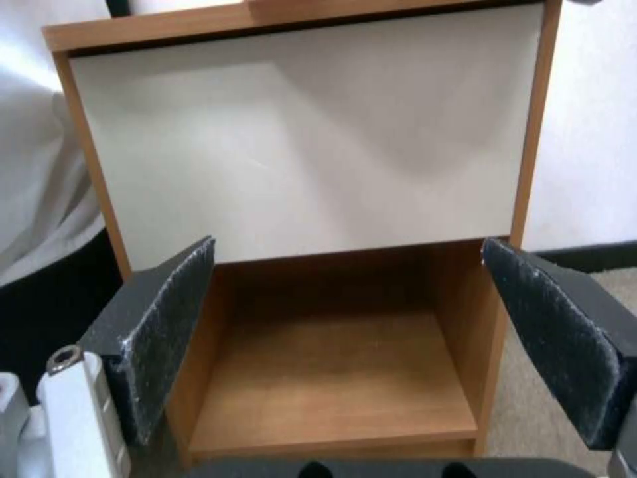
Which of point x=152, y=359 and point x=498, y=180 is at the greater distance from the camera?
Point x=498, y=180, by depth.
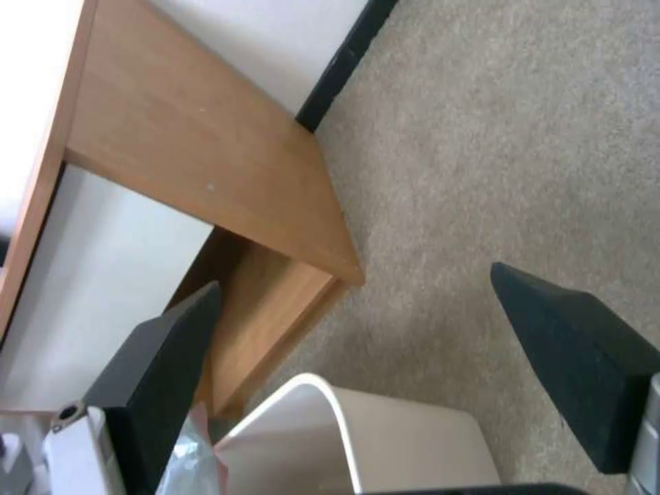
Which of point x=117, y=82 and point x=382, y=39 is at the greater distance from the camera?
Point x=382, y=39, by depth.
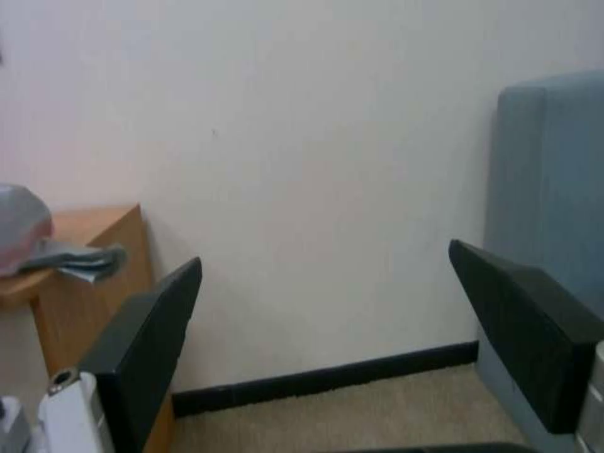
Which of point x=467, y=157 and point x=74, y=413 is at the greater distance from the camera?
Point x=467, y=157, by depth.
